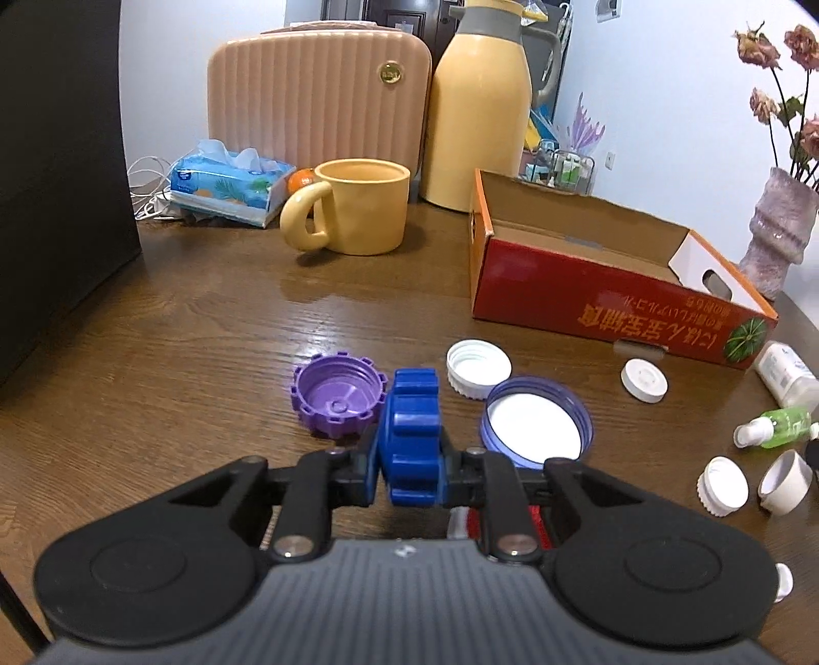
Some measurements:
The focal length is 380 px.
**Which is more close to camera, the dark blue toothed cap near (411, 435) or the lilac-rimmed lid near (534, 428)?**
Comparing the dark blue toothed cap near (411, 435) and the lilac-rimmed lid near (534, 428), the smaller distance from the camera belongs to the dark blue toothed cap.

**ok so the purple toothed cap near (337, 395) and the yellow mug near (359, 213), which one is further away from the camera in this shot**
Out of the purple toothed cap near (337, 395) and the yellow mug near (359, 213), the one further from the camera is the yellow mug.

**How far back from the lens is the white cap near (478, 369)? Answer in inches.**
In this image, the depth of the white cap near (478, 369) is roughly 9.4 inches.

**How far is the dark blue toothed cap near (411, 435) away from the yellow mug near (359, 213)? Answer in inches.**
As the crow flies, the dark blue toothed cap near (411, 435) to the yellow mug near (359, 213) is 10.7 inches.

